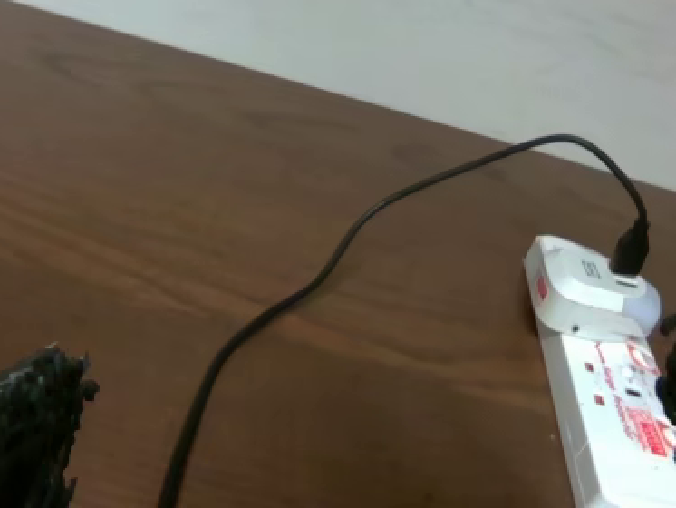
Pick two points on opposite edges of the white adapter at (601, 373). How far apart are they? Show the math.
Actual span ≈ 5.8 cm
Endpoints: (550, 384), (654, 363)
Span in the image = √((654 - 550)² + (384 - 363)²) = 106 px
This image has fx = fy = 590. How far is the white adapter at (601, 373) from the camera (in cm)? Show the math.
Depth = focal length × actual span / span in the image = 590 × 5.8 / 106 = 32.3 cm
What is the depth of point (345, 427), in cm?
27.3
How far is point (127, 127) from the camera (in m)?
0.443
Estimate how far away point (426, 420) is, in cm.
28.6
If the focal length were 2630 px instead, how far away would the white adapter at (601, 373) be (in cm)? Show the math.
Depth = focal length × actual span / span in the image = 2630 × 5.8 / 106 = 143.9 cm
